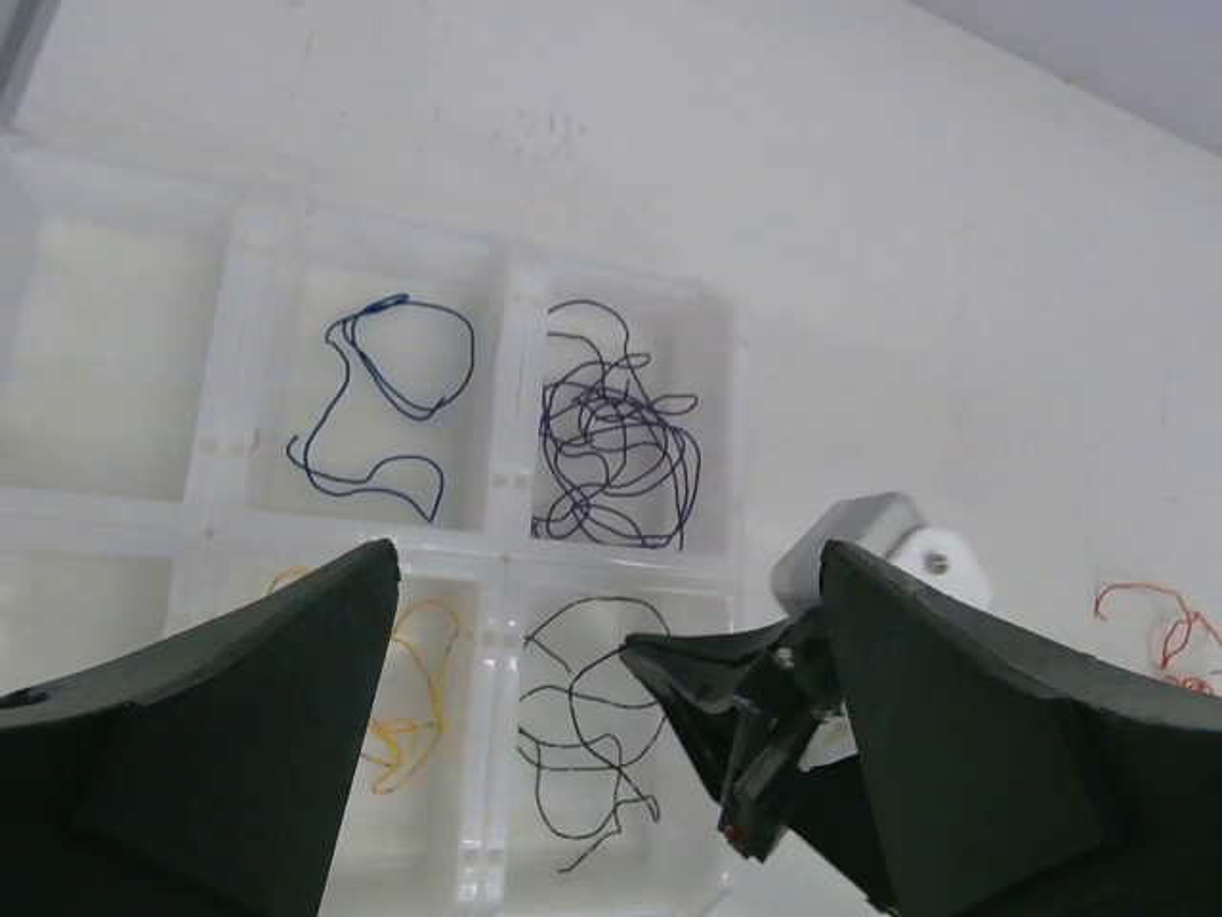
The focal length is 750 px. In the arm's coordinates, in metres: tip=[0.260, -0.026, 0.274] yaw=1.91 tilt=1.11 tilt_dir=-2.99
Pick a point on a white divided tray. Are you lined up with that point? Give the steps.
White divided tray: at (167, 304)
Spot straight below the gripper: (460, 588)
Offset right in the image ≈ -0.142 m
Offset up in the image ≈ 0.141 m
Image right, in the arm's axes = (cos(yaw), sin(yaw)) = (cos(1.91), sin(1.91)) = (-0.333, 0.943)
Image up, in the arm's axes = (-sin(yaw), cos(yaw)) = (-0.943, -0.333)
Move = offset right · image right + offset up · image up = -0.142 · (-0.333, 0.943) + 0.141 · (-0.943, -0.333) = (-0.086, -0.181) m
New position = tip + move = (0.260, -0.026) + (-0.086, -0.181) = (0.174, -0.207) m
Distance to move = √((-0.086)² + (-0.181)²) = 0.200 m
Lined up (within 0.02 m)? 0.200 ≥ 0.02, so no
